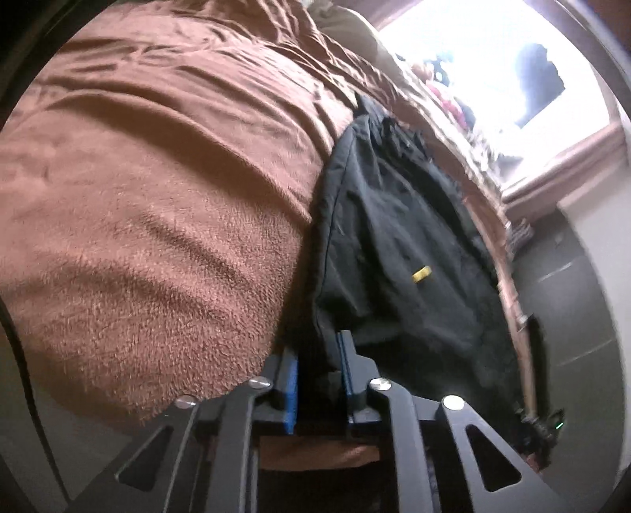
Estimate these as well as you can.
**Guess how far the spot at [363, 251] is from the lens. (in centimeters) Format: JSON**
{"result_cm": 15.5}

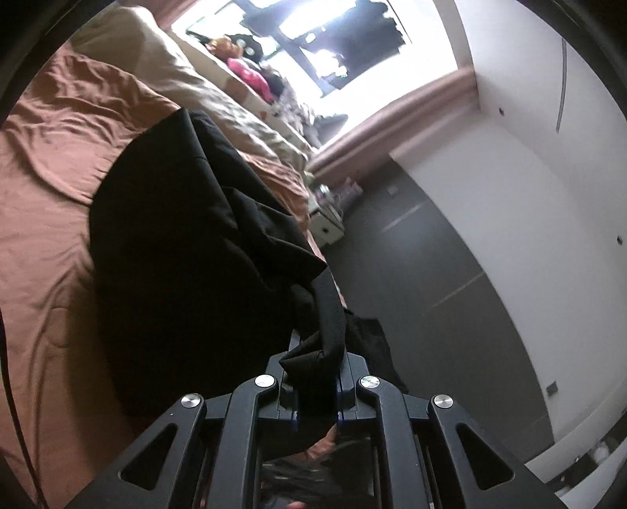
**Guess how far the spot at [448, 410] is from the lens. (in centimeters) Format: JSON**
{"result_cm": 5.8}

